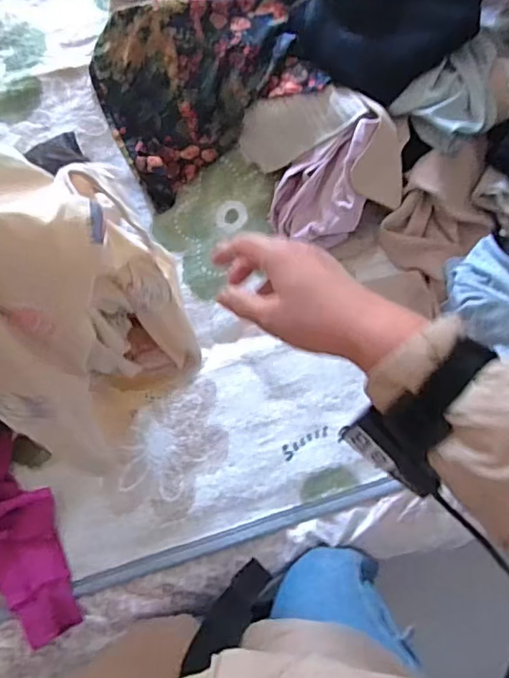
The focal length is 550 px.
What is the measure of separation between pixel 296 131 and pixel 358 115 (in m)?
0.105

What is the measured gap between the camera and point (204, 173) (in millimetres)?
965

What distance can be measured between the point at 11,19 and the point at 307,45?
0.568m

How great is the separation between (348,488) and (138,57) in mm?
772

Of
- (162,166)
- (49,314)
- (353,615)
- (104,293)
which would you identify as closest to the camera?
(49,314)

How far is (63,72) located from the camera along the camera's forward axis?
0.964 m

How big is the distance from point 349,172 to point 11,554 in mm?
768

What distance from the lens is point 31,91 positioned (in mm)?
975

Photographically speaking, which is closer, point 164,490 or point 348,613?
point 348,613

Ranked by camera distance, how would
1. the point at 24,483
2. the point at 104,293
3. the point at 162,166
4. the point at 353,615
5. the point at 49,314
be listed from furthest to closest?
the point at 162,166
the point at 24,483
the point at 353,615
the point at 104,293
the point at 49,314

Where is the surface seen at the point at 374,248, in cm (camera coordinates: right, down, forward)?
(20.2, -15.3, 93.2)

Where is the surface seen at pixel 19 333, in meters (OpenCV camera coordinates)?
(-0.145, -0.003, 0.342)

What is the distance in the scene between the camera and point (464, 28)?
2.858ft

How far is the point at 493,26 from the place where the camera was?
1028mm

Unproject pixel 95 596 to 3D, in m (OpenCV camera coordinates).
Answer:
(-0.236, 0.382, 0.830)

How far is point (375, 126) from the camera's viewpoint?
84.0cm

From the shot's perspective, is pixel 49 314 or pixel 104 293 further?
pixel 104 293

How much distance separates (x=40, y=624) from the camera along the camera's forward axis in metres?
0.790

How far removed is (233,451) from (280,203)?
40.7cm

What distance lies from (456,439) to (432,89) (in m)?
0.742

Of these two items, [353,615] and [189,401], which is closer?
[353,615]

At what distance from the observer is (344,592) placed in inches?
27.09

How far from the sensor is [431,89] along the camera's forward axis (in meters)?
0.879
